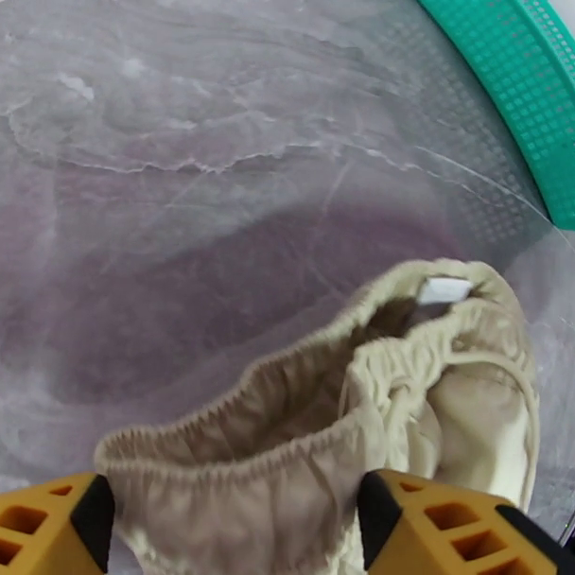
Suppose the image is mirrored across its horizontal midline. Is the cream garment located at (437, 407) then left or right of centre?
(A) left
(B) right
(B)
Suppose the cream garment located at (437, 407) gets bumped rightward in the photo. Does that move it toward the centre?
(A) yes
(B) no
(B)
